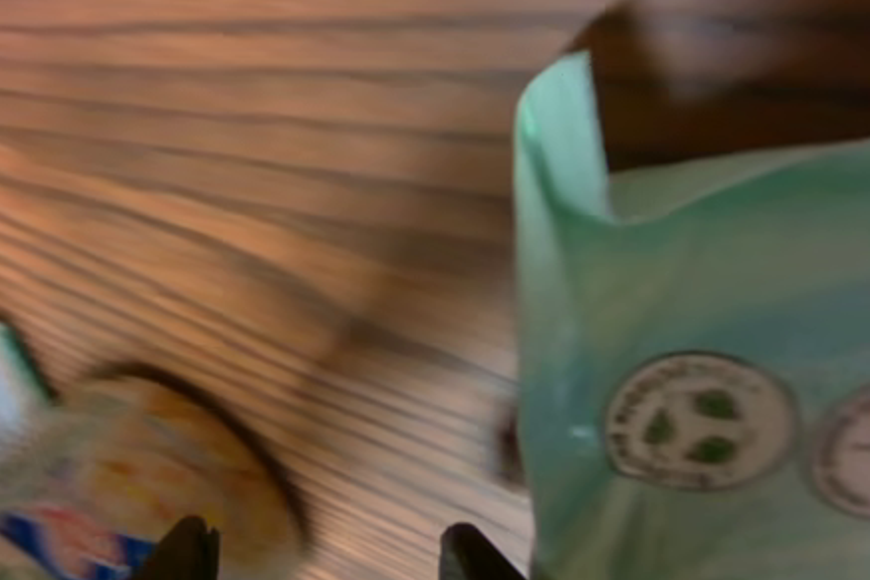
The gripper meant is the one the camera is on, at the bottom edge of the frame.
<question>lateral offset of the small Kleenex pack from the gripper fingers (millimeters)?</question>
<answer>41 to the right</answer>
<question>Using the camera on my hand, how far up or down is the small Kleenex pack from where I point (millimeters)?</question>
<answer>47 up</answer>
<question>Tell me the distance from the viewpoint to the small Kleenex pack. (Unit: millimeters) Number only.</question>
<answer>64</answer>
